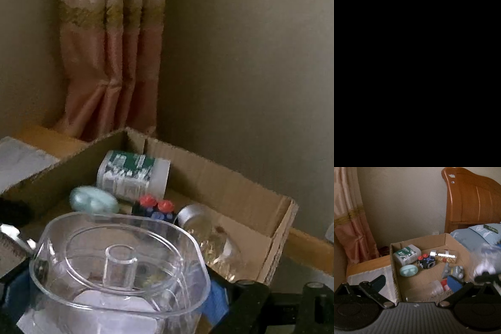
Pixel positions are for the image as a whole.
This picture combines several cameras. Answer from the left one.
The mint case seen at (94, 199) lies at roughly 34.0 cm from the camera.
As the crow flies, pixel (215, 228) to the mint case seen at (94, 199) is 13.6 cm.
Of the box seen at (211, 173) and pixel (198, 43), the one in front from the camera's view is the box seen at (211, 173).
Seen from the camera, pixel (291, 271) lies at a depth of 36.1 cm.
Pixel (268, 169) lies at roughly 93.4 cm from the camera.
